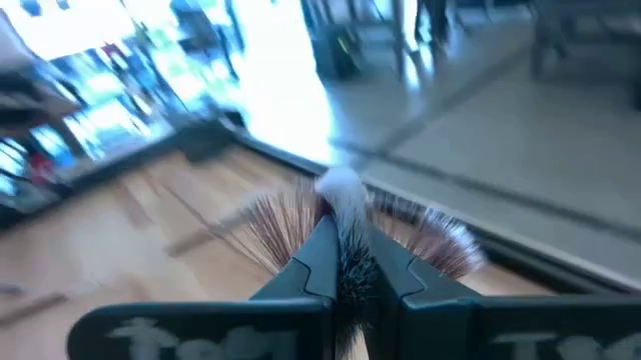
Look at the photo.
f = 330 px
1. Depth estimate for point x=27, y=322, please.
33.1 centimeters.
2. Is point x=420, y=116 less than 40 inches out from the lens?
Nope.
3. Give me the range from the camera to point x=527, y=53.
297.8 centimeters.
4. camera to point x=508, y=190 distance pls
154.1 centimeters.
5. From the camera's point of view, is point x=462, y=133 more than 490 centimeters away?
Nope.
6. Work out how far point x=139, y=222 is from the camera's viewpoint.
44.6 centimeters.
